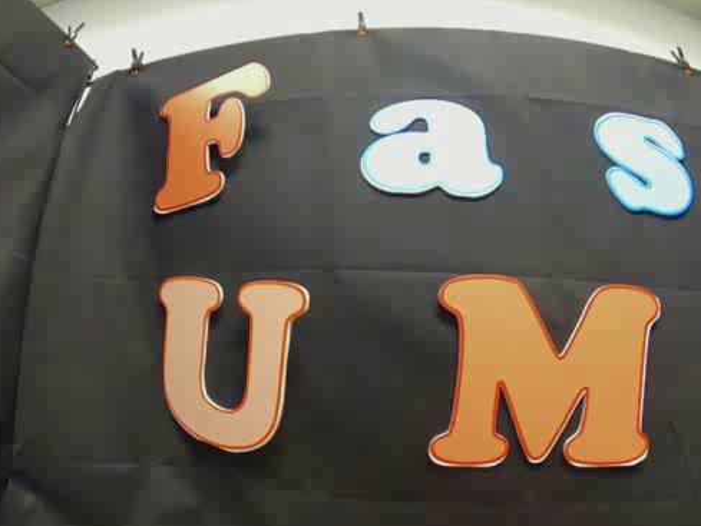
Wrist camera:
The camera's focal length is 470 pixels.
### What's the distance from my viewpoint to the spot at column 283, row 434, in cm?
69 centimeters

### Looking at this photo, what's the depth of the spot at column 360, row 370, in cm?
70 centimeters

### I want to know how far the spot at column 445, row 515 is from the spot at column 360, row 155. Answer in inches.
28 inches

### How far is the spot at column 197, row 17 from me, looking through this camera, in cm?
105 centimeters

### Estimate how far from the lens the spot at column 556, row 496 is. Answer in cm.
61 centimeters

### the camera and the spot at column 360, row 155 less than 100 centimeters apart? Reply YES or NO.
YES

